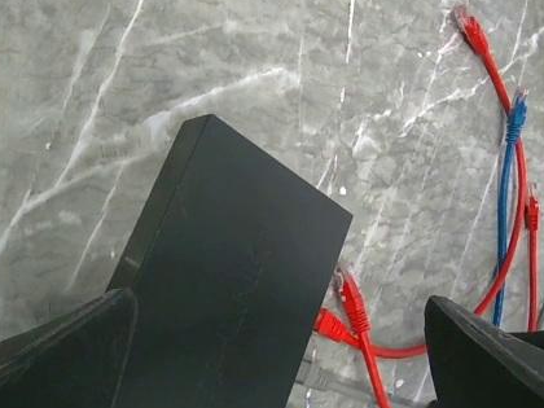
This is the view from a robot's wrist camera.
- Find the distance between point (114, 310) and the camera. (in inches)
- 5 in or so.
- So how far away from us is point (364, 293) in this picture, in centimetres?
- Around 32 cm.
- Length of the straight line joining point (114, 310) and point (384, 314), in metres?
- My estimate is 0.23 m.
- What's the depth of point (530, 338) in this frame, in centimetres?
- Depth: 26 cm.
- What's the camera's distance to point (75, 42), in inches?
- Estimated at 8 in.
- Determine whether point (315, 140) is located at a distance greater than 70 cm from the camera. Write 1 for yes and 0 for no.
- 0
